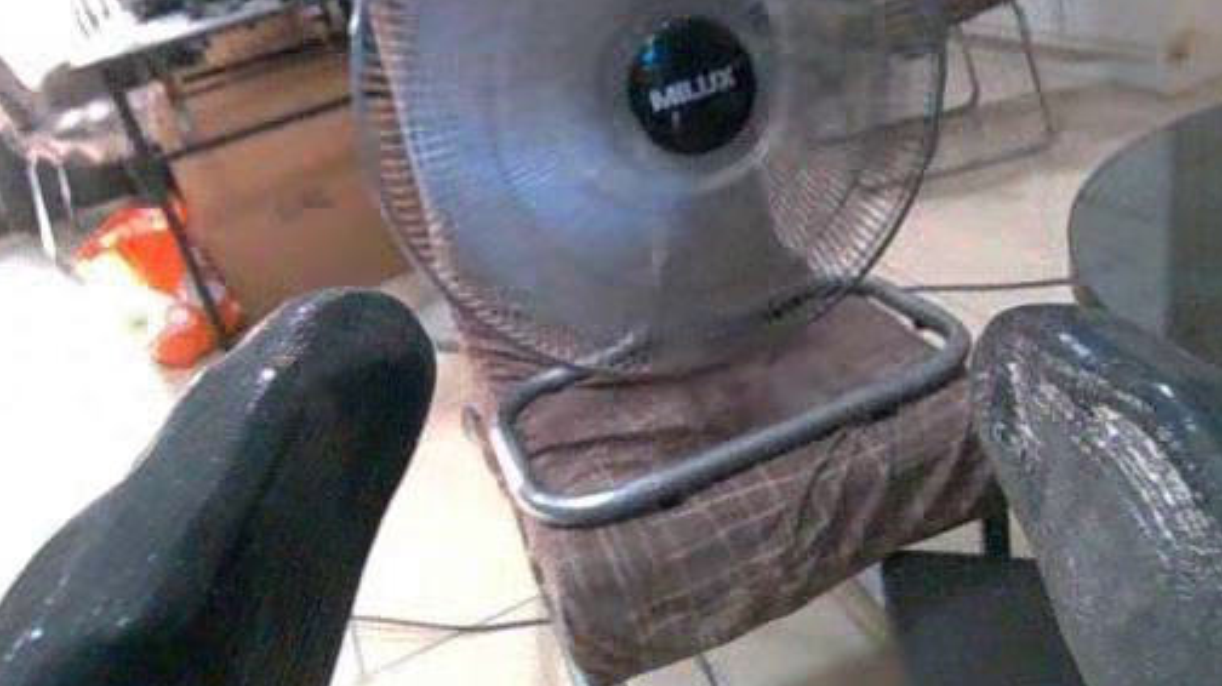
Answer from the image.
A gripper closing on the round black hub needs an opening of about 9.3 centimeters.
A straight line from the fan to the round black hub would be 3.6 centimeters long.
